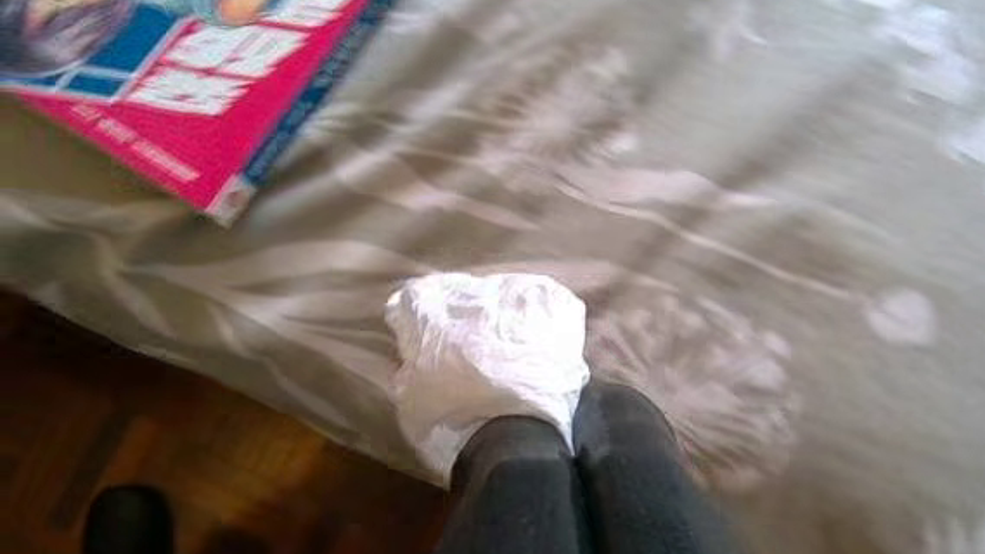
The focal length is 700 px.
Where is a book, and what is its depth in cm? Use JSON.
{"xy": [191, 56], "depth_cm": 23.7}
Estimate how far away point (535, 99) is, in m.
0.25
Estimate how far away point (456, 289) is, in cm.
10.5
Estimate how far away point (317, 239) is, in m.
0.25
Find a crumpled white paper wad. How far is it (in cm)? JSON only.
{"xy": [487, 357], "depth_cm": 9.3}
